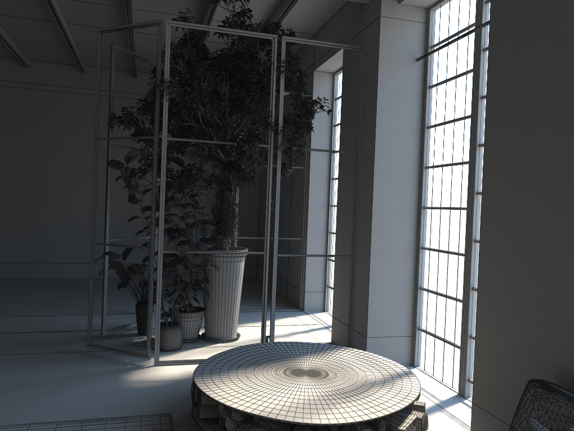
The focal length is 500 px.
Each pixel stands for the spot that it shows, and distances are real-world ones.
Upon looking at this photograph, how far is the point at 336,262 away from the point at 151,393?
2.68 m

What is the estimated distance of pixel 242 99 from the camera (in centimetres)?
587

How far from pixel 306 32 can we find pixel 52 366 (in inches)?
226

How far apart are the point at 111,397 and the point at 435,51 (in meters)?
4.31

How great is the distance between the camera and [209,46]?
854 centimetres

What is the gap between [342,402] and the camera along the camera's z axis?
3.24 m

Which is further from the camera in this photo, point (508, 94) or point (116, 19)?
point (116, 19)

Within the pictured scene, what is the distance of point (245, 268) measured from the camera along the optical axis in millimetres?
11110

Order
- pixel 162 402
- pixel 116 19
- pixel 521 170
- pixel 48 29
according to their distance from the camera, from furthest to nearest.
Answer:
pixel 48 29 > pixel 116 19 > pixel 162 402 > pixel 521 170

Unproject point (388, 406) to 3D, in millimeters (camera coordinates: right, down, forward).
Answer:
(651, 1229, 3201)

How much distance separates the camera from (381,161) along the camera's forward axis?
5.12 m

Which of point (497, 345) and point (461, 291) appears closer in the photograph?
point (497, 345)

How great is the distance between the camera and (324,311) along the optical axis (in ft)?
25.8

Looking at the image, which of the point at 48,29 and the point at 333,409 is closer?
the point at 333,409

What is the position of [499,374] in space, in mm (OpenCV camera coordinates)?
(1374, 1025, 3218)

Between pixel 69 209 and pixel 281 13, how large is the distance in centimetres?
615

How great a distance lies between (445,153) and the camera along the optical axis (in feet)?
16.0

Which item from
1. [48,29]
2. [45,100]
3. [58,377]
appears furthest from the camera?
[45,100]

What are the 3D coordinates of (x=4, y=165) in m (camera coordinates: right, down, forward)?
(-5.54, -0.97, 9.75)

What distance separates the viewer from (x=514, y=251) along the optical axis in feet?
10.2

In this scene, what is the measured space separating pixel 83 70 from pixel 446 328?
27.9ft

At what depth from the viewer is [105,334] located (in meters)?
5.75

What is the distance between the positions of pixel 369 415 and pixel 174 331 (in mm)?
2927
